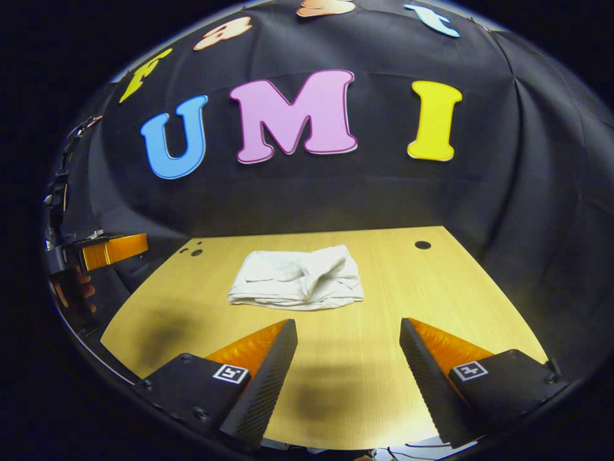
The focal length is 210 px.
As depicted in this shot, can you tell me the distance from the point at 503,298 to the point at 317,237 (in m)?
0.631

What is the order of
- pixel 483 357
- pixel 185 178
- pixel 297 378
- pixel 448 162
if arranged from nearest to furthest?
pixel 483 357 < pixel 297 378 < pixel 448 162 < pixel 185 178

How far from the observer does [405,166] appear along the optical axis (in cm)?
55.1

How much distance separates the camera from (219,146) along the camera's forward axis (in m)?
0.568

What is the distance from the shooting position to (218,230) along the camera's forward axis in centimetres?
81.1

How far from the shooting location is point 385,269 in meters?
0.510

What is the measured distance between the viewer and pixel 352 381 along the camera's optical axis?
0.241 meters

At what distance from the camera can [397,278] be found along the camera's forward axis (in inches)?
18.40

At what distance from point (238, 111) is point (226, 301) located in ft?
1.969

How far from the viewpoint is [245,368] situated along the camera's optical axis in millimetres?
79

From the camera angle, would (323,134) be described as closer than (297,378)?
No

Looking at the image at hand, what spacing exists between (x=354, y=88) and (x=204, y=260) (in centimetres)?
80.1

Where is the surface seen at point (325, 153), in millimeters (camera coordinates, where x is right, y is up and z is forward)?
(47, 257, 561)

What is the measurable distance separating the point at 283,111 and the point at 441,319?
0.704 m

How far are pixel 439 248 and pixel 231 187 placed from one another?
734 mm

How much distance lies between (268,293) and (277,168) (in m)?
0.414

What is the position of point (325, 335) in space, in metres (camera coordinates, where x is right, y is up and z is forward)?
(0.027, -0.232, 0.351)

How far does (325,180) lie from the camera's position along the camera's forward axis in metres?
0.622

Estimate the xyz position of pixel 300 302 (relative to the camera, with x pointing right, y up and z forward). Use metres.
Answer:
(-0.020, -0.181, 0.432)

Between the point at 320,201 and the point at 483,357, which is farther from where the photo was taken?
the point at 320,201

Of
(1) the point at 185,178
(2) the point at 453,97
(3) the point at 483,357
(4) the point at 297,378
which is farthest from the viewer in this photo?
(1) the point at 185,178

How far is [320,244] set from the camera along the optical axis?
27.00 inches

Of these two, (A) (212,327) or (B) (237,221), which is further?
(B) (237,221)
